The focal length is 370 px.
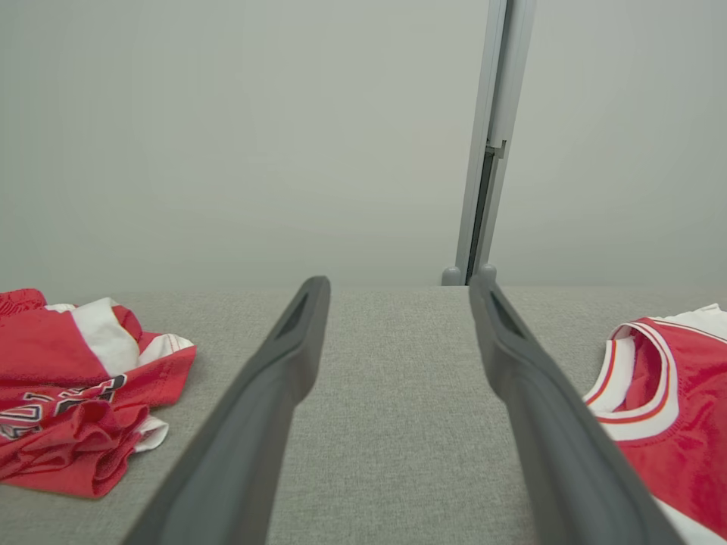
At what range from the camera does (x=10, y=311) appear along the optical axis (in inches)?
13.70

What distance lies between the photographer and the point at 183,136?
69.6cm

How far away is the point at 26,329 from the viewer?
256mm

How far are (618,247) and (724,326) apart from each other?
50.5cm

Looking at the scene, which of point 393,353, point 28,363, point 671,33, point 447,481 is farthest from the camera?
point 671,33

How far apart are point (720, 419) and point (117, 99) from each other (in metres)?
0.883

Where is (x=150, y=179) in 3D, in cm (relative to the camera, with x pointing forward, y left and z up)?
(72.6, 38.2, 16.7)

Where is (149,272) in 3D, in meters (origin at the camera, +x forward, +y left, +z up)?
(0.799, 0.424, -0.002)

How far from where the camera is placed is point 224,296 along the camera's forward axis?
0.449 metres

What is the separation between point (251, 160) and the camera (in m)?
0.712

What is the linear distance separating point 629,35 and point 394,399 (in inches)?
30.52

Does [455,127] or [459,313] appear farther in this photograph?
[455,127]

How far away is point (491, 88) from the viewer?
2.164 ft

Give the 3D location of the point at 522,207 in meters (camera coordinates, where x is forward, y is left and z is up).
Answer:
(0.749, -0.334, 0.139)

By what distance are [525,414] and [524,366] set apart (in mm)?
10

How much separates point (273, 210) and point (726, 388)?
0.706 meters

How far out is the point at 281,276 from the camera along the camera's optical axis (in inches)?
31.64

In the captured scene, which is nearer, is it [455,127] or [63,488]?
[63,488]

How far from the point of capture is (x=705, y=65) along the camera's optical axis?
24.64 inches

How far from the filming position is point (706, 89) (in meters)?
0.642

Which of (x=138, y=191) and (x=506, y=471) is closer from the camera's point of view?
(x=506, y=471)

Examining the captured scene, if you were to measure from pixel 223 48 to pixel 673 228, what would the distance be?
977mm

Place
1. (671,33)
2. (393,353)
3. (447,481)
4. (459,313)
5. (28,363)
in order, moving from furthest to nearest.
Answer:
(671,33) > (459,313) > (393,353) > (28,363) > (447,481)
